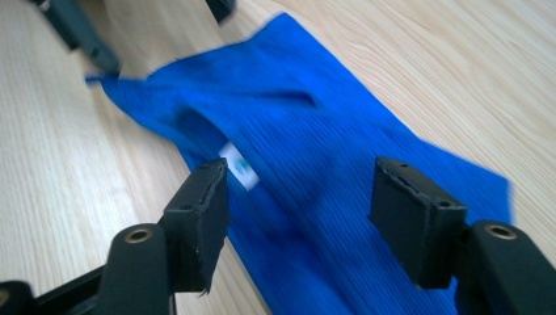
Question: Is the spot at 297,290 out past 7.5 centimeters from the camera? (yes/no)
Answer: Yes.

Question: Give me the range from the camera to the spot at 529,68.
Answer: The camera is 24.2 centimeters from the spot at 529,68.

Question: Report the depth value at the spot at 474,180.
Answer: Depth: 17.8 centimeters.

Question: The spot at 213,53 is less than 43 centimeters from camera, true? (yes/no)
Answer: Yes.

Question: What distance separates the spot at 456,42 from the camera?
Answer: Close to 24.8 centimeters.

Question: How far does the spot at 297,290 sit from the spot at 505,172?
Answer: Just about 16.2 centimeters.

